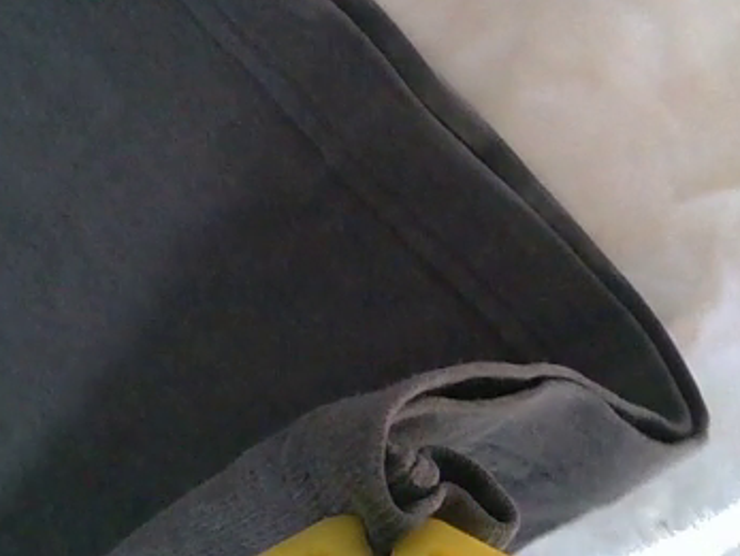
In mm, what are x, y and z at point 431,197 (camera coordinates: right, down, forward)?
(12, -16, 164)

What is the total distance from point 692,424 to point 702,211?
1.64 inches

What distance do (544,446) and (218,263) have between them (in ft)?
0.26

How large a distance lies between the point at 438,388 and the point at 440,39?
2.72 inches

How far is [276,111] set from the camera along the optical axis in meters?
0.17

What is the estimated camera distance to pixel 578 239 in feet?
0.52

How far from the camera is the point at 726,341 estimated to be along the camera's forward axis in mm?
159

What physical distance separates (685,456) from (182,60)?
0.13 meters

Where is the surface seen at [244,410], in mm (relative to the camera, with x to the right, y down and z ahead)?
(-28, 29, 186)

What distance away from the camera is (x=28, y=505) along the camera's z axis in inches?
8.27

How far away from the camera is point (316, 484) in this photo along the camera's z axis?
106 millimetres

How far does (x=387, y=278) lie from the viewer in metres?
0.17

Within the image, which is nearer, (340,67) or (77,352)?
(340,67)

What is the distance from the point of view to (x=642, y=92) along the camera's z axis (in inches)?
5.89

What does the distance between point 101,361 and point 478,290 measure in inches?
3.50

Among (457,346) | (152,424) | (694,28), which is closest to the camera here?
(694,28)

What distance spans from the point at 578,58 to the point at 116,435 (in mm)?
132

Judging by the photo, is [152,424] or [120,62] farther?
[152,424]

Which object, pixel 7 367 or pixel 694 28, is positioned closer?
pixel 694 28

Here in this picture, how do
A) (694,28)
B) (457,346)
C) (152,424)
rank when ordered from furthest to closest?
1. (152,424)
2. (457,346)
3. (694,28)

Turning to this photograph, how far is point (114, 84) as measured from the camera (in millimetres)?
174

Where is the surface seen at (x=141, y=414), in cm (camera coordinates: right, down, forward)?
(-5.2, 3.1, 19.4)

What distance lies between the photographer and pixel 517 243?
0.531 ft
